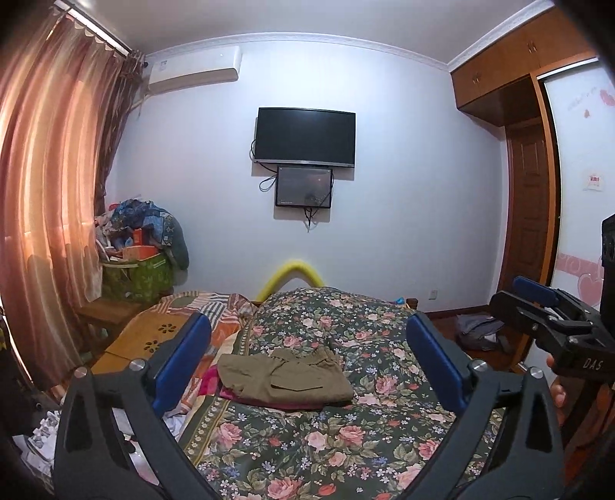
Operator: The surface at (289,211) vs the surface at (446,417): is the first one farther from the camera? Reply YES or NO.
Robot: YES
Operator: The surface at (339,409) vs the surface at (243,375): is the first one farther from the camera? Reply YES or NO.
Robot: NO
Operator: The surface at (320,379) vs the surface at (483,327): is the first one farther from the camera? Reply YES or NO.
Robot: NO
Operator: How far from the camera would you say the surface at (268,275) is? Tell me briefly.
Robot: About 1811 millimeters.
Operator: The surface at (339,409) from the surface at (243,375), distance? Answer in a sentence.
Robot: They're about 245 millimeters apart.
